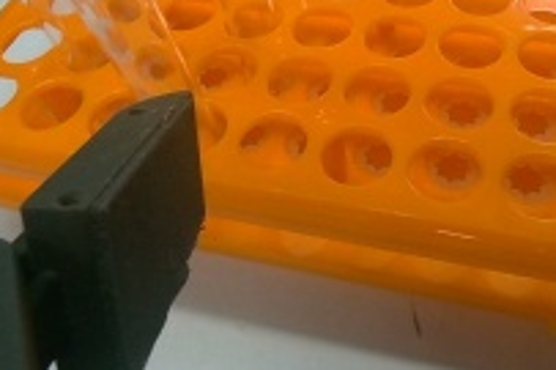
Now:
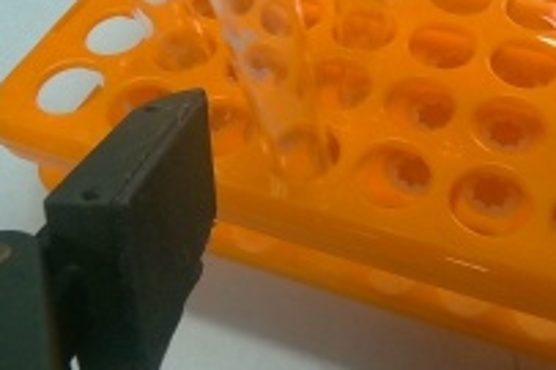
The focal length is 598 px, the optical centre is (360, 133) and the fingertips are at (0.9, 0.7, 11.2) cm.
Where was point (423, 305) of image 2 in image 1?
[333, 262]
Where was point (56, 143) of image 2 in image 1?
out of view
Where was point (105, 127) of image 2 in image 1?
[28, 127]
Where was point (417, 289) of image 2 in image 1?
[336, 249]
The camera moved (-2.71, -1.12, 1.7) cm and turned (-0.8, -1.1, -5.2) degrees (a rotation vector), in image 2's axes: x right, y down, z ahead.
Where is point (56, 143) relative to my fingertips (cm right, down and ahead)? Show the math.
Match in image 1: out of view, so can't triangulate
Depth ≈ 14.7 cm
Right of the camera = (x − centre x) × depth ÷ focal length = (56 − 360) × 14.7 ÷ 598 = -7.5 cm
Down from the camera = (y − centre y) × depth ÷ focal length = (143 − 133) × 14.7 ÷ 598 = 0.2 cm
From the fingertips = (right, down, depth) − fingertips = (-7.5, 0.2, 14.7) − (0.9, 0.7, 11.2) = (-8.4, -0.5, 3.5) cm
Between the fingers? no
